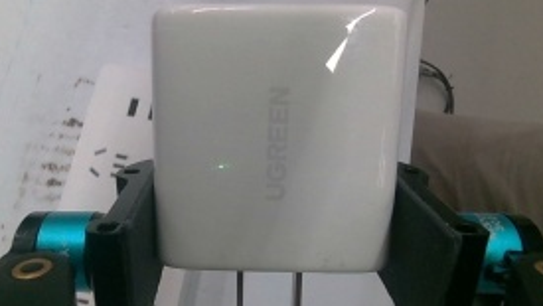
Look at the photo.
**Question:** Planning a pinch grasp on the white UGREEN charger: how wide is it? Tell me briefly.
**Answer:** Edge to edge, the white UGREEN charger spans 2.0 inches.

